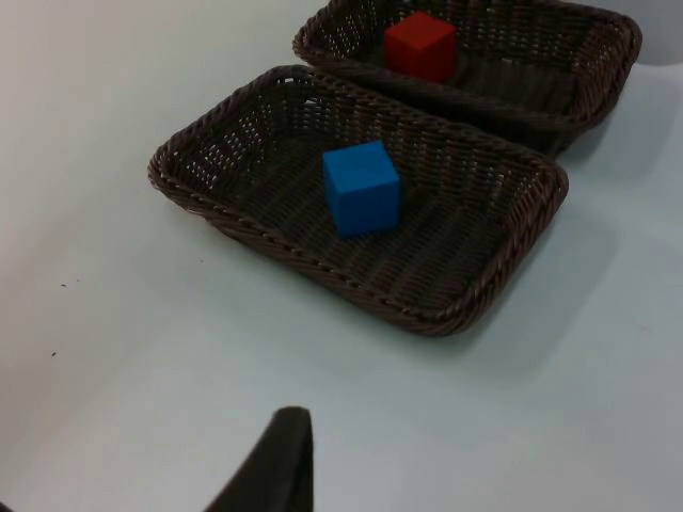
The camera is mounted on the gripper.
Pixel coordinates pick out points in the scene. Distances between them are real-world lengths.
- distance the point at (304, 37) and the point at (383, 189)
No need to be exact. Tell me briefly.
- Roughly 0.21m in a straight line.
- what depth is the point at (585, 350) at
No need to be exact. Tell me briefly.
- Its depth is about 0.46m.
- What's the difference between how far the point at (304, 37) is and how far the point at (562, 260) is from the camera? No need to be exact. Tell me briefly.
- My estimate is 0.10m.
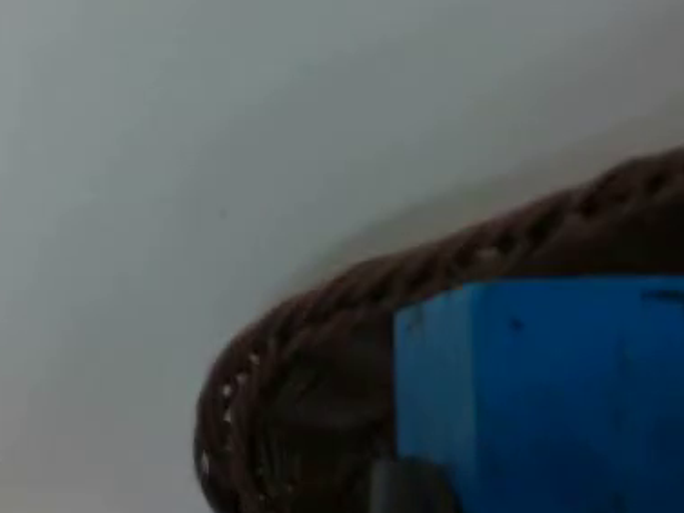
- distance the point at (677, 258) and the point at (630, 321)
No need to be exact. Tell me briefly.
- Roughly 0.24m in a straight line.
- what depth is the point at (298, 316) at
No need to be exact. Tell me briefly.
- Its depth is about 0.30m.
